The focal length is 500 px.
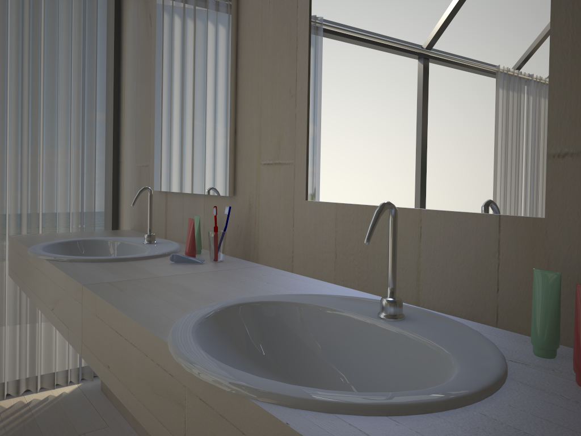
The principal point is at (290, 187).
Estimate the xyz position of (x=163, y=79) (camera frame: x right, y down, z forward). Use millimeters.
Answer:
(-536, -455, 2115)

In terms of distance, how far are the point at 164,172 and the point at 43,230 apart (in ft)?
2.41

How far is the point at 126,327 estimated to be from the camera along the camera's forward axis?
958 mm

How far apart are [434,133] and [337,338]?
459 millimetres

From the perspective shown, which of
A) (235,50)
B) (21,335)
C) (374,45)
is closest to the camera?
(374,45)

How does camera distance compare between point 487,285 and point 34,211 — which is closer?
point 487,285

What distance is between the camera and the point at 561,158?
0.83 m

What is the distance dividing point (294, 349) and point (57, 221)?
180 cm

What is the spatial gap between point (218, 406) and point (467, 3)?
33.2 inches

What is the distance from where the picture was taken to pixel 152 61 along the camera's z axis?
2270 mm

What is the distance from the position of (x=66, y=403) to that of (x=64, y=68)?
1.55 metres

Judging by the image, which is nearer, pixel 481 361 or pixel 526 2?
pixel 481 361

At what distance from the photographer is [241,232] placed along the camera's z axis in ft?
5.40

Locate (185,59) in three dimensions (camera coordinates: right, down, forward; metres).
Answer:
(-0.41, -0.50, 1.94)

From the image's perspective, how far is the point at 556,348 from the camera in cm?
76

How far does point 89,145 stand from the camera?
246 cm

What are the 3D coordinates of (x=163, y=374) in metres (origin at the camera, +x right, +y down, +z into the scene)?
(-0.21, 0.30, 0.82)

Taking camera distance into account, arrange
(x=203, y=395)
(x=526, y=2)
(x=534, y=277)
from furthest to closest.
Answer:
(x=526, y=2), (x=534, y=277), (x=203, y=395)

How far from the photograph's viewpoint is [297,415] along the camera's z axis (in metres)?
0.56

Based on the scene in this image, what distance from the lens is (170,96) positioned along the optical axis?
205 centimetres

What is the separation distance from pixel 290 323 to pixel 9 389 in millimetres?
1923

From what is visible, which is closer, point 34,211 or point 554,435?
point 554,435

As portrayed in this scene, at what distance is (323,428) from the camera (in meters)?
0.54
